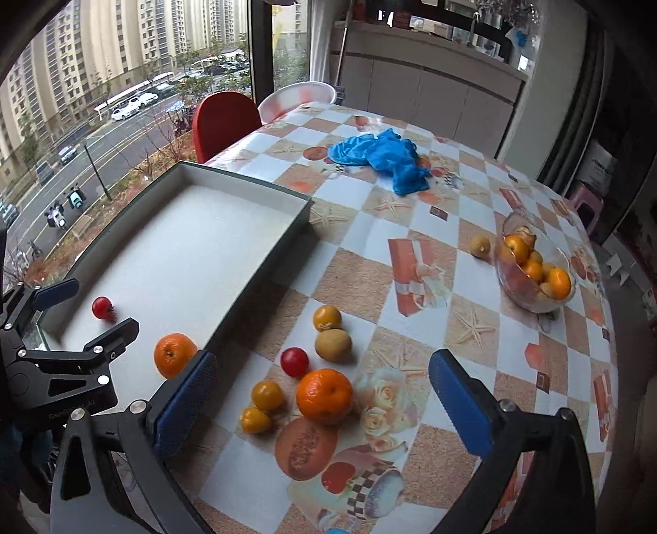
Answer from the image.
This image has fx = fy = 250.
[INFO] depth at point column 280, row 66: 40.8 inches
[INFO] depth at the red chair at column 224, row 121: 29.5 inches
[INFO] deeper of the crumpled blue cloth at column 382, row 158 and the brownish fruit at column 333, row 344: the crumpled blue cloth
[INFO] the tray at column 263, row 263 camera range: 8.0 inches
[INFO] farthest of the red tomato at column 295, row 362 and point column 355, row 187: point column 355, row 187
